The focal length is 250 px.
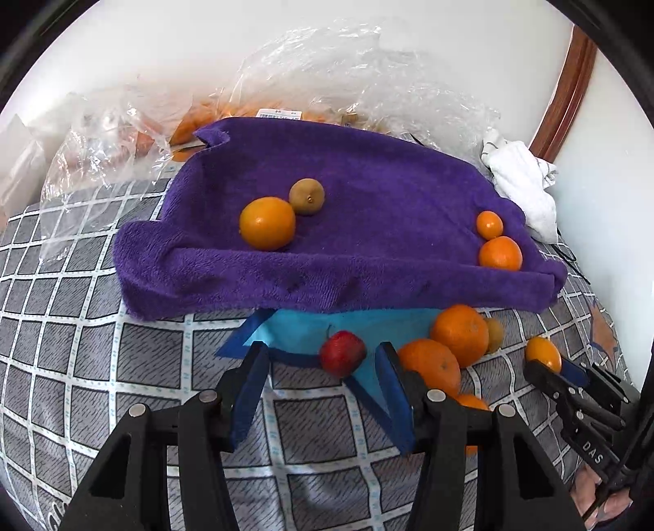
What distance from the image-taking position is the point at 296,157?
23.5cm

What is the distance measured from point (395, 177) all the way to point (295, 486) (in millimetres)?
284

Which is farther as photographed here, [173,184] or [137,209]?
[137,209]

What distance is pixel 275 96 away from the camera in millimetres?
260

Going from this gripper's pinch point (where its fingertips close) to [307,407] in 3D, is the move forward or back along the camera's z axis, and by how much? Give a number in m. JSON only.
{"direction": "back", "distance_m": 0.020}

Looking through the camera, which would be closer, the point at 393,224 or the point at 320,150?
the point at 393,224

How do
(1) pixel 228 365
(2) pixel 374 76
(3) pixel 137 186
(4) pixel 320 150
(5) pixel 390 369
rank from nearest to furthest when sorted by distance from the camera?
1. (5) pixel 390 369
2. (1) pixel 228 365
3. (3) pixel 137 186
4. (4) pixel 320 150
5. (2) pixel 374 76

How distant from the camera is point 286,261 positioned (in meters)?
0.11

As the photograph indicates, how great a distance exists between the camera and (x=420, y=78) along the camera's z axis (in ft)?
0.90

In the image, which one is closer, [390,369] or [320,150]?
[390,369]

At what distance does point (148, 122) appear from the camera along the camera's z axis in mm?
171

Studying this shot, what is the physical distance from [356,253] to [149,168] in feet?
0.65

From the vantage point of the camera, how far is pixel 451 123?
0.32 m

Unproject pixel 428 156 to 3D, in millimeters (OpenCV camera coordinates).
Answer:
(134, -162, 271)

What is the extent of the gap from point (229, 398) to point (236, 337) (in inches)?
2.08

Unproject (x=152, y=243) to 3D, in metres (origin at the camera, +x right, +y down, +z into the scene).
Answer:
(-0.080, -0.019, 0.098)

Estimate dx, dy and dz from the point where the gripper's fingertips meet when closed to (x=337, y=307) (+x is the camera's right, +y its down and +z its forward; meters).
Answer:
(0.008, -0.022, 0.009)

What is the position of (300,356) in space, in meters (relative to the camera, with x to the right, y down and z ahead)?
(-0.012, 0.038, 0.126)

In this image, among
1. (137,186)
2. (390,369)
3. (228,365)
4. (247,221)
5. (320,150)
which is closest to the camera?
(390,369)

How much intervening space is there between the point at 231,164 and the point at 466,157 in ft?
1.28

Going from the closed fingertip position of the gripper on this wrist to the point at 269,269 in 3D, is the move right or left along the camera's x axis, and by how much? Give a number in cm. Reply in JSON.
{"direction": "left", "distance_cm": 2.4}

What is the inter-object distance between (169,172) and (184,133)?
0.10 meters

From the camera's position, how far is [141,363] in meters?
0.10

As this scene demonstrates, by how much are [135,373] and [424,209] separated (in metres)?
0.26

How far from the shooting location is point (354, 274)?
0.12m

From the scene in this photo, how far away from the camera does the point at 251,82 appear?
0.797ft

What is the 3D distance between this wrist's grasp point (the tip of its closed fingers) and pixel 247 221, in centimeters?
8.4
